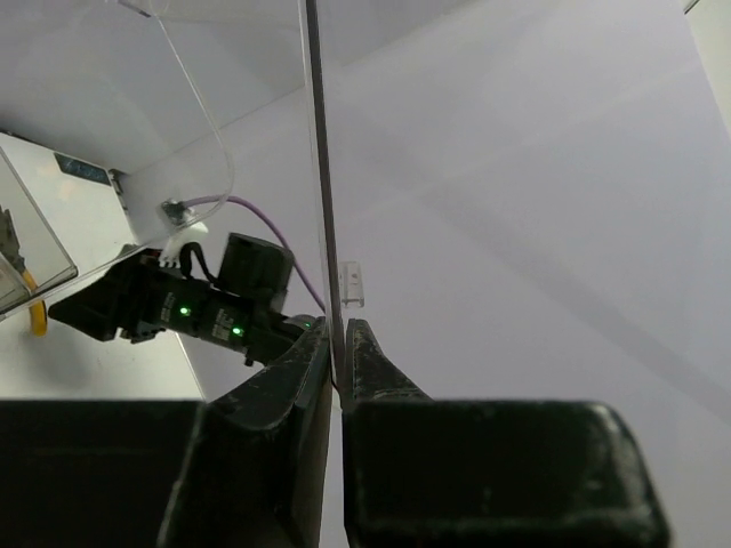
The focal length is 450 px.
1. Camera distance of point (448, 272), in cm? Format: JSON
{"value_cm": 75.6}
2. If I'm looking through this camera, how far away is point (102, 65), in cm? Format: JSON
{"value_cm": 54.7}
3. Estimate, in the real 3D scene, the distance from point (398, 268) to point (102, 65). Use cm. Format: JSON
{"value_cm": 50.7}
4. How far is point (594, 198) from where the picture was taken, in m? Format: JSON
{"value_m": 0.717}
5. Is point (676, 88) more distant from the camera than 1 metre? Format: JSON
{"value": false}
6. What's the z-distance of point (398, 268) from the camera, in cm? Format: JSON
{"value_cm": 76.9}
